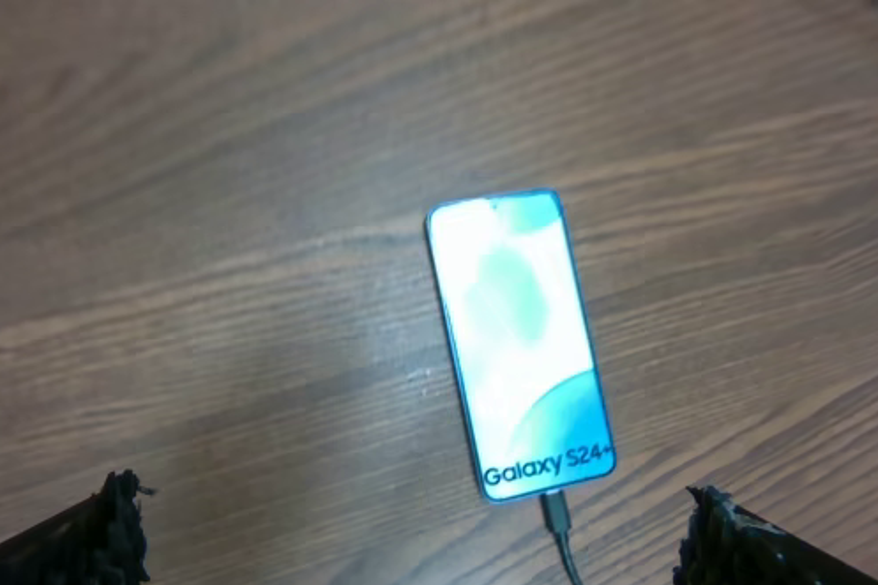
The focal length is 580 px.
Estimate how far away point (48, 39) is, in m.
0.29
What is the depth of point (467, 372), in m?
0.30
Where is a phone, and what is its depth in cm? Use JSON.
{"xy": [522, 350], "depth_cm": 30.5}
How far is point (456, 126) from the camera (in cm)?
32.0
